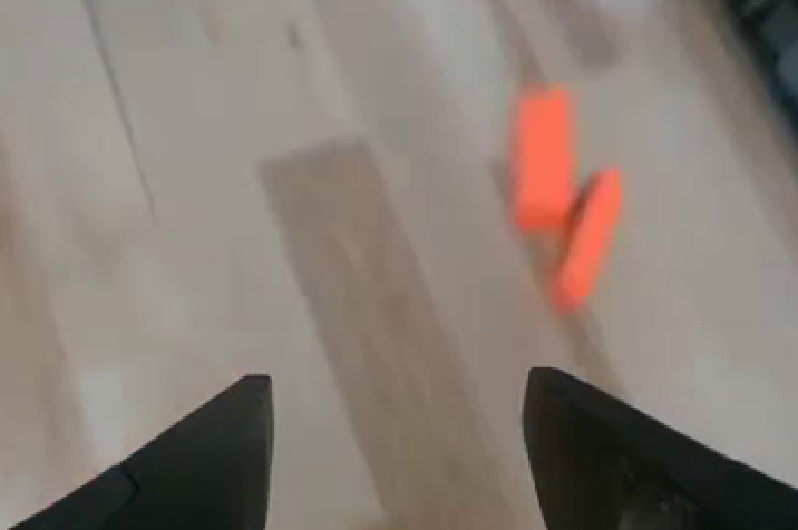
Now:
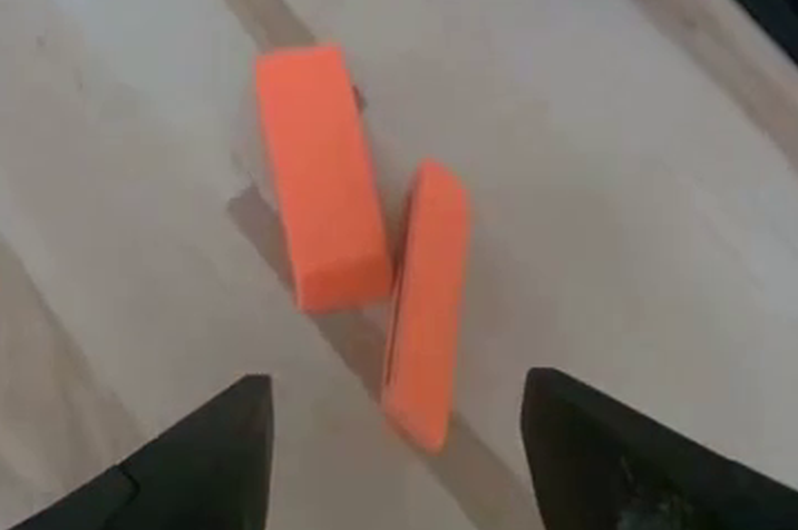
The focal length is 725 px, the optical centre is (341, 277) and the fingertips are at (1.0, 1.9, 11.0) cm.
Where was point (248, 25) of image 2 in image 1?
[516, 73]
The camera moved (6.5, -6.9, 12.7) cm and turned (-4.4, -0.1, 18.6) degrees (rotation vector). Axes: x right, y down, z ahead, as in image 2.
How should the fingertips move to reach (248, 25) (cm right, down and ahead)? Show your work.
In image 1: (516, 73)
Lens distortion: small
Without the rotation = (516, 73) rotated by (4.4, 0.1, -18.6) degrees = (437, -35)
Shift in x = 437 - 248 = 189 px
Pixels from centre = 437 - 341 = 96 px
Depth = (focal length * move right - pixels from centre * move ahead) / shift = (725 * 6.5 - 96 * 12.7) / 189 = (4712.5 - 1219.2) / 189 = 3493.3 / 189 = 18.5 cm
Right of the camera = (x - centre x) * depth / focal length = (248 - 341) * 18.5 / 725 = -2.4 cm
Down from the camera = (y - centre y) * depth / focal length = (25 - 277) * 18.5 / 725 = -6.4 cm
Offset = (right, down, depth) - fingertips = (-2.4, -6.4, 18.5) - (1.0, 1.9, 11.0) = (-3.4, -8.3, 7.5) cm
Would closing now pinch that exact spot? no
